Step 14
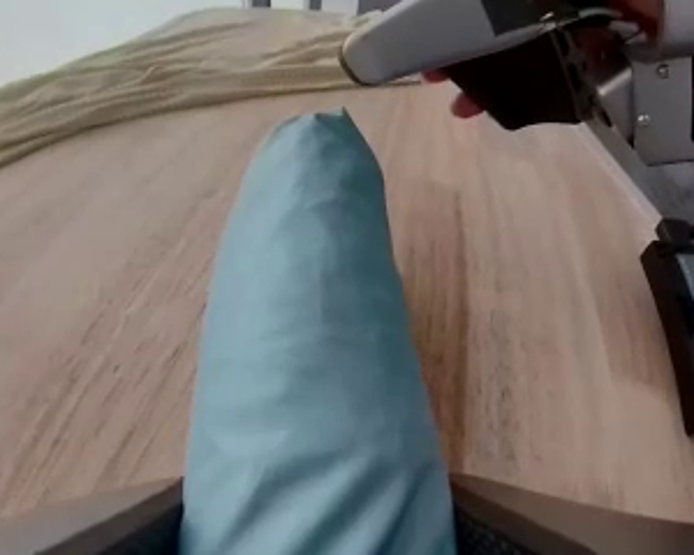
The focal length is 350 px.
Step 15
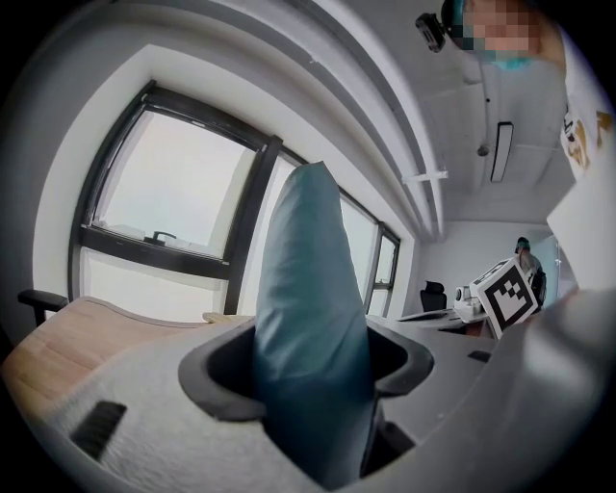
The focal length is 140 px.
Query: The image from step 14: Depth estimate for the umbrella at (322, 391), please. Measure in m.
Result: 0.088
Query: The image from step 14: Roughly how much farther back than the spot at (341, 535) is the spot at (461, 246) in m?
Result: 0.131
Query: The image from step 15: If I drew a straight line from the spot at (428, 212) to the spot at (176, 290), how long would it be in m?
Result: 2.774
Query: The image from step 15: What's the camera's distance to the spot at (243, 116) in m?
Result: 0.680
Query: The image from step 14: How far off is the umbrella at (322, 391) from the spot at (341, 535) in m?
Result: 0.035
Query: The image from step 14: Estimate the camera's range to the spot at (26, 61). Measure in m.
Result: 0.546
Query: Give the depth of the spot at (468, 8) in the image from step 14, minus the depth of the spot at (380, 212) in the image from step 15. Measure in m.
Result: -1.527
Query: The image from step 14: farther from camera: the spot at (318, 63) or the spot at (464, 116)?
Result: spot at (318, 63)
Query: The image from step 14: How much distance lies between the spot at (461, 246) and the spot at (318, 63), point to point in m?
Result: 0.309
